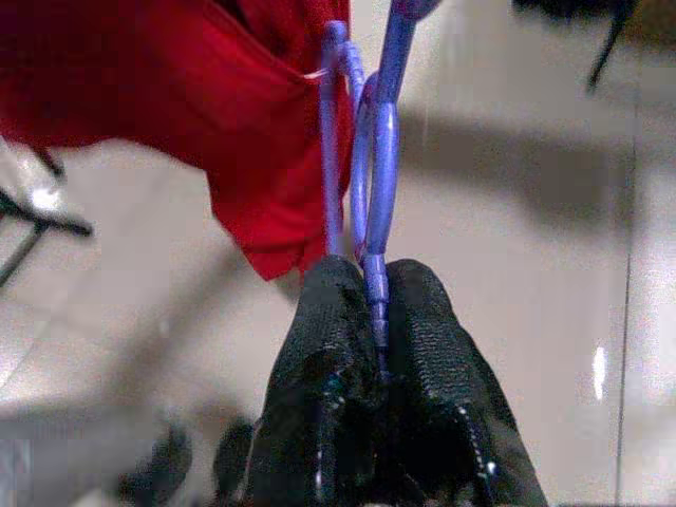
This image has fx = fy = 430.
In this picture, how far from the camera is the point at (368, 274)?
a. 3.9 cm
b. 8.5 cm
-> b.
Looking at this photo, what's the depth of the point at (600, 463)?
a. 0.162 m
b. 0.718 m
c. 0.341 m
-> b.
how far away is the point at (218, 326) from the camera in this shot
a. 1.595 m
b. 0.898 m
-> b.
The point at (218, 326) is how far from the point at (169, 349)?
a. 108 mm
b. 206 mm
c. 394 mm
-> a.
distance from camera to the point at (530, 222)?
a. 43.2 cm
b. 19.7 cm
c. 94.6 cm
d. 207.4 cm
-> c.
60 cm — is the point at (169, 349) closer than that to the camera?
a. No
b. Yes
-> a.
